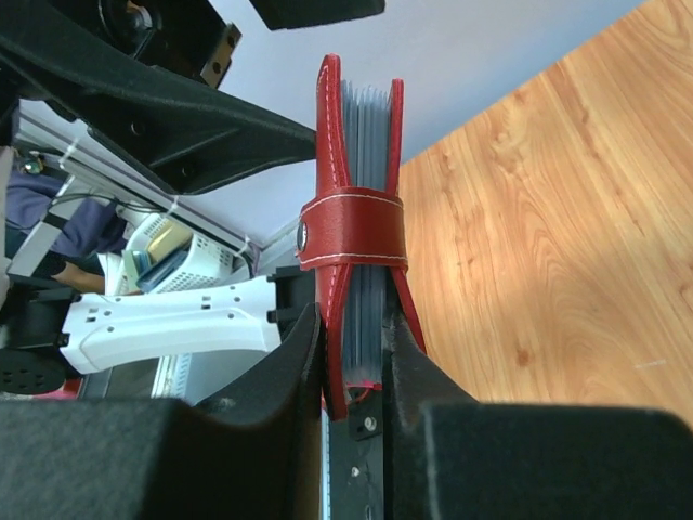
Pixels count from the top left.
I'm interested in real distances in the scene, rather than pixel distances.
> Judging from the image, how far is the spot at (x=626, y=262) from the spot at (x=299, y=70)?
44.8 cm
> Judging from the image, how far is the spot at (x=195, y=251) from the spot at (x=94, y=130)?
64.8 cm
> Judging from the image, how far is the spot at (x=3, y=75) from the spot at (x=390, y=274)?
26.2 cm
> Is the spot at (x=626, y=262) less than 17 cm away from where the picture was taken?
no
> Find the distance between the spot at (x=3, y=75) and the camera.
26.5 cm
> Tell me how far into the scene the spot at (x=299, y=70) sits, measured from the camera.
60.6 cm
